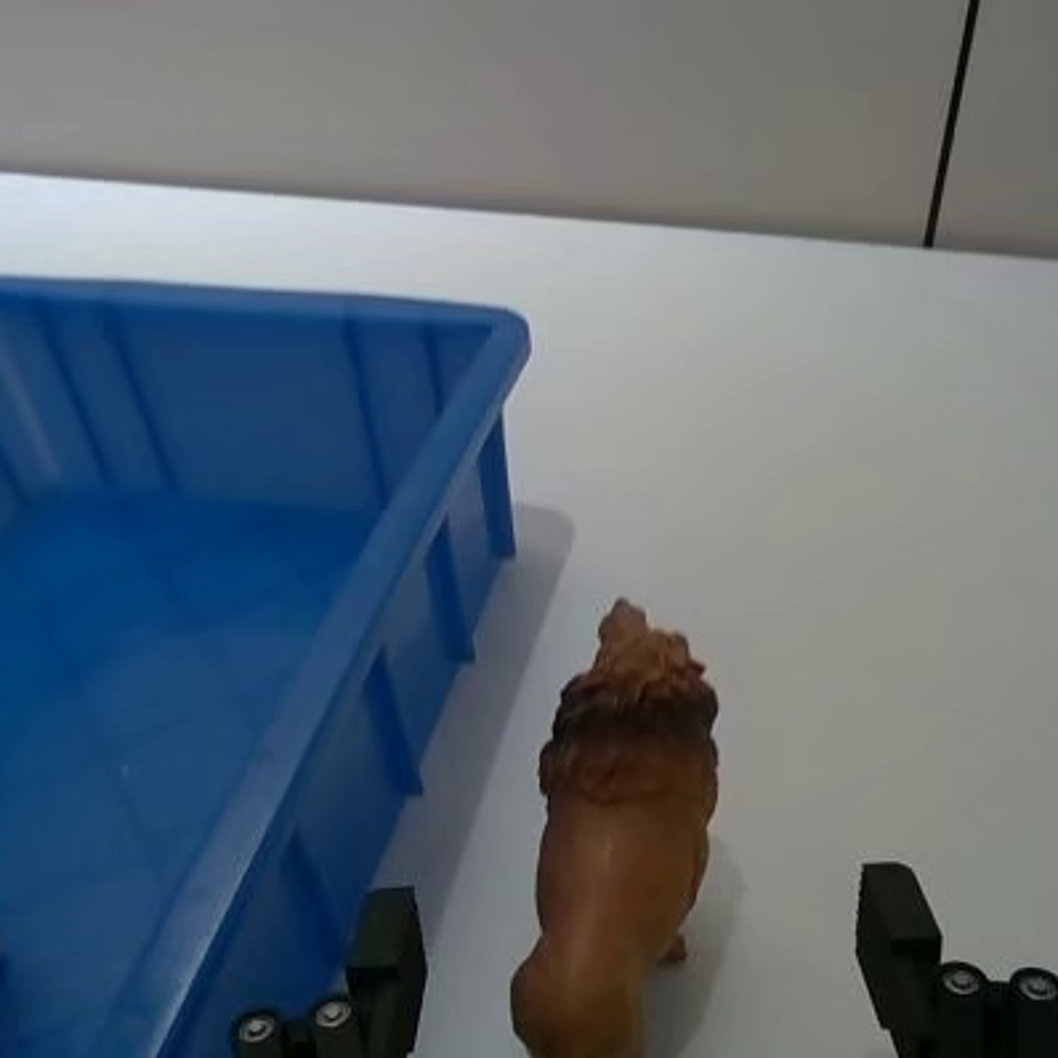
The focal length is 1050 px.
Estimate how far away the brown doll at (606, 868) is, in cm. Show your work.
Physical size: about 2.9 cm
Edge pixels: (541, 860), (699, 880)
Size in pixels = sqrt((699 - 541)^2 + (880 - 860)^2) = 159 px
Distance = focal length * physical size / size in pixels = 1050 * 2.9 / 159 = 19.2 cm
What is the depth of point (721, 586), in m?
0.313
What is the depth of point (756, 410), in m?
0.384
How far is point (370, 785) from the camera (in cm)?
22.6
